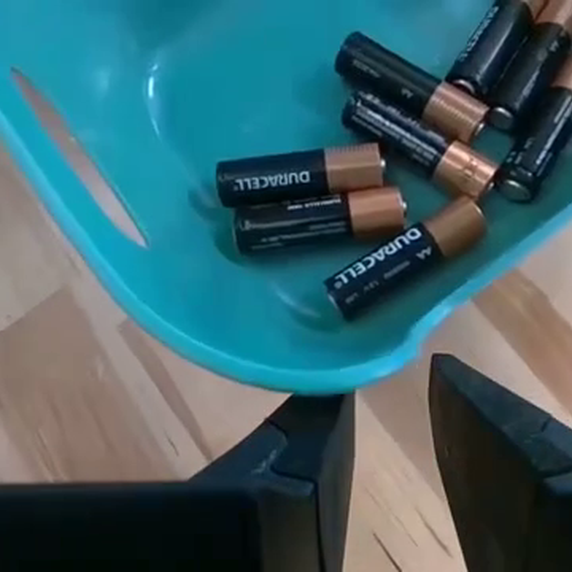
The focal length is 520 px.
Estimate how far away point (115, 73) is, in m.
0.17
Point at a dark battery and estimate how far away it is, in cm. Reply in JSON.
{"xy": [440, 237], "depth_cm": 14.3}
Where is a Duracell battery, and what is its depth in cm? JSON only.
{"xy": [374, 69], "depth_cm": 15.3}
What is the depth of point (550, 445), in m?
0.07
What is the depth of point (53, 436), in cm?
15.1
